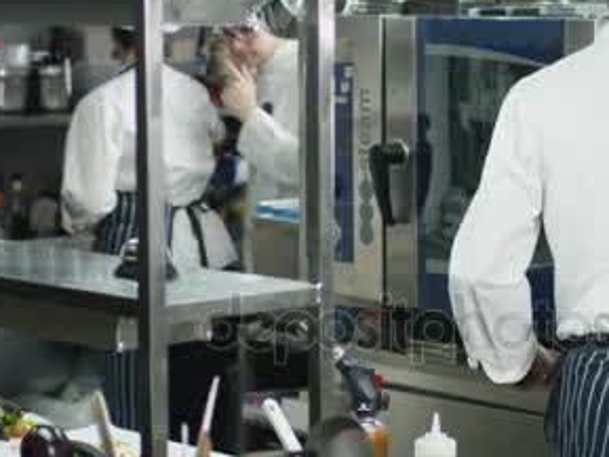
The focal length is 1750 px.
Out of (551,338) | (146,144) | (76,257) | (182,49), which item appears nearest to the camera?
(146,144)

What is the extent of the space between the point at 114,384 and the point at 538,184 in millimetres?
2740

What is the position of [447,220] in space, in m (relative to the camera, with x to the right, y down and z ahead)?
(0.28, -0.02, 3.37)

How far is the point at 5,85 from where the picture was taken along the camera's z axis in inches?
225

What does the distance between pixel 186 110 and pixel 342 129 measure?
1.51 metres

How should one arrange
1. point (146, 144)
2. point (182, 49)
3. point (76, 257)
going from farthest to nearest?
point (182, 49)
point (76, 257)
point (146, 144)

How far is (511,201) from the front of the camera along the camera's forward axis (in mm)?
2442

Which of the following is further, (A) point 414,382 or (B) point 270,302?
(A) point 414,382

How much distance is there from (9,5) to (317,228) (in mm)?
449

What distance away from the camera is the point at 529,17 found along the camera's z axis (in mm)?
3185

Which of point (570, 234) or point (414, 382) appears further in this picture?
point (414, 382)

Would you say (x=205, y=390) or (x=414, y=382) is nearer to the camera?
(x=414, y=382)

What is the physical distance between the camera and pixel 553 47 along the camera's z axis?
10.2 feet

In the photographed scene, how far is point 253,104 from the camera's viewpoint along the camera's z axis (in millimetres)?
4734

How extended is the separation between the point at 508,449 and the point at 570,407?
78cm

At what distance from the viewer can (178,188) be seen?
16.3 ft

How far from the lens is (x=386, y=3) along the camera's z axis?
359cm

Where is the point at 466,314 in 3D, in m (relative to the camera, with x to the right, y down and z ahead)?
(0.23, 0.12, 2.51)

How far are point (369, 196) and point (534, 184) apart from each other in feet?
3.49

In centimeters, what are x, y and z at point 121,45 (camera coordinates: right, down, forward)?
(-57, -57, 543)

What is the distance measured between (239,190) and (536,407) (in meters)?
2.11

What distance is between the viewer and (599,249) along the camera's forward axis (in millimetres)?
2403

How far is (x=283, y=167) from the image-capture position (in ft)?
14.7
